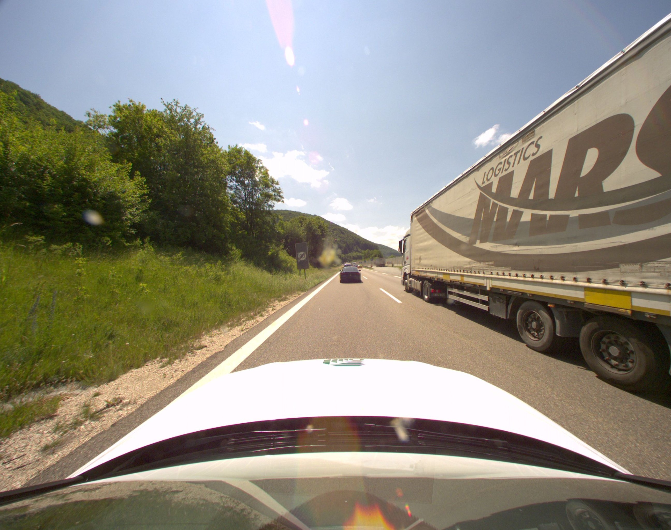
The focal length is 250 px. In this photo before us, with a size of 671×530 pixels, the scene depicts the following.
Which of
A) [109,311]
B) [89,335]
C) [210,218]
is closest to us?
[89,335]

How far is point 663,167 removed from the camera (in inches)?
100

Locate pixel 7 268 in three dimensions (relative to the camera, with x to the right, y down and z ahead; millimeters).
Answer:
(-8217, 119, 6200)

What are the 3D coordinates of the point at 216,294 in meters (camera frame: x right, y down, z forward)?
(-5.31, 1.33, 10.78)

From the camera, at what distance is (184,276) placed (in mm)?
11643

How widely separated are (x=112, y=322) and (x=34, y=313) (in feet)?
4.17

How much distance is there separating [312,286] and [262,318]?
10350 millimetres

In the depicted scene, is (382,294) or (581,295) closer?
(581,295)

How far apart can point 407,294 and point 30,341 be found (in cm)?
1203

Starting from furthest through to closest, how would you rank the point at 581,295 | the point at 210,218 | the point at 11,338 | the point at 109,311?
the point at 210,218, the point at 109,311, the point at 11,338, the point at 581,295

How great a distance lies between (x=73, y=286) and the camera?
717 centimetres

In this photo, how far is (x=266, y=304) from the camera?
1044cm

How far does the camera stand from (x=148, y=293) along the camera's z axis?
27.7 feet

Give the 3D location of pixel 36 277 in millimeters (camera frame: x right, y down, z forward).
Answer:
(-8258, 379, 6823)

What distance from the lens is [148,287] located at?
8.90 metres

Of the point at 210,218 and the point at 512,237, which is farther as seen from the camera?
the point at 210,218

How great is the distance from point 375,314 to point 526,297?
3.83 m

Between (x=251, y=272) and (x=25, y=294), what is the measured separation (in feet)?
39.1

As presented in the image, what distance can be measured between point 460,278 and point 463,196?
7.35ft

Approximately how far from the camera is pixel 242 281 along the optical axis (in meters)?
14.8

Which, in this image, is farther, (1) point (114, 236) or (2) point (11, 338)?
(1) point (114, 236)

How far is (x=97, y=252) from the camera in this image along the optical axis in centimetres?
1047

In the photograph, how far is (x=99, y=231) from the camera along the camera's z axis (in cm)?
1081
